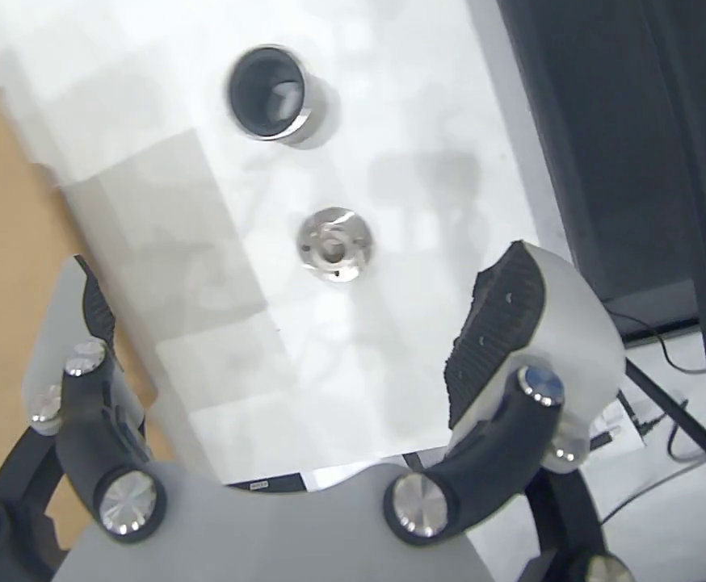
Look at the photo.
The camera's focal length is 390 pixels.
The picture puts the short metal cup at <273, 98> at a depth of 23.2 cm.
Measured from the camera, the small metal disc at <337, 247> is 29.1 cm away.
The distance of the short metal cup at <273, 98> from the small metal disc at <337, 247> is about 11.6 cm.
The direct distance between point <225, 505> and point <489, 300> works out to 7.3 cm.
